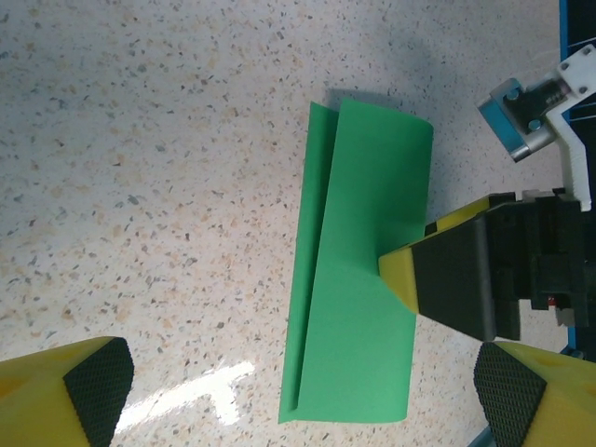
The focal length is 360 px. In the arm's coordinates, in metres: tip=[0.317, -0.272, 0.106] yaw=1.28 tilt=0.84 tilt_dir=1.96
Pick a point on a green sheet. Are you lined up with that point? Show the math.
Green sheet: pixel (350, 330)
Going straight down, the gripper lands at: (168, 300)
Gap right in the image ≈ 0.108 m
Gap up in the image ≈ -0.029 m
Image right, in the arm's axes = (cos(yaw), sin(yaw)) = (cos(1.28), sin(1.28)) = (0.287, 0.958)
Image up, in the arm's axes = (-sin(yaw), cos(yaw)) = (-0.958, 0.287)
Move = gap right * image right + gap up * image up = 0.108 * (0.287, 0.958) + (-0.029) * (-0.958, 0.287) = (0.059, 0.095) m
Target = tip + move = (0.317, -0.272) + (0.059, 0.095) = (0.376, -0.177) m
Distance to move = sqrt(0.059^2 + 0.095^2) = 0.112 m
Lined up (within 0.02 m)? 0.112 >= 0.02, so no
